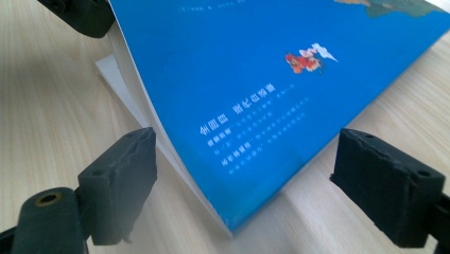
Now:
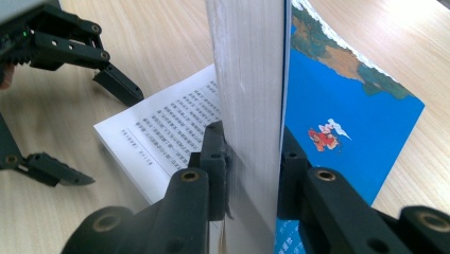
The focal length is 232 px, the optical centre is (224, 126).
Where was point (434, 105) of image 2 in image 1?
out of view
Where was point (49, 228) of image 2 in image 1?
[43, 171]
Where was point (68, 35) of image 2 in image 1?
out of view
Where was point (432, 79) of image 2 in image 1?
out of view
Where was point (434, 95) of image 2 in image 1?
out of view
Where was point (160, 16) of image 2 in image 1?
out of view
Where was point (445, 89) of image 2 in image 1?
out of view
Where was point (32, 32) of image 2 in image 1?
out of view
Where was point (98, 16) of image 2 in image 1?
out of view
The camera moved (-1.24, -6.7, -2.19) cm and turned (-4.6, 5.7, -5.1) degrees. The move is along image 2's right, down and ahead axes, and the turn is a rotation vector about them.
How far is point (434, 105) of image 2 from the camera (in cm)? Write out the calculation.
In image 1: out of view, so can't triangulate
Depth by eye ≈ 25.7 cm
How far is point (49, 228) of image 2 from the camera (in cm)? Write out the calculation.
In image 1: (43, 171)
Lens distortion: small
With the camera's turn undone = (43, 171) rotated by (4.6, -5.7, 5.1) degrees = (2, 137)
Parallax in y = 137 − 228 = -91 px
Pixels from centre = 137 − 126 = 11 px
Depth = (focal length × move down − pixels from centre × move ahead) ÷ parallax = (232 × (-6.7) − 11 × (-2.19)) ÷ (-91) = (-1554.4 − (-24.09)) ÷ (-91) = -1530.31 ÷ (-91) = 16.8 cm
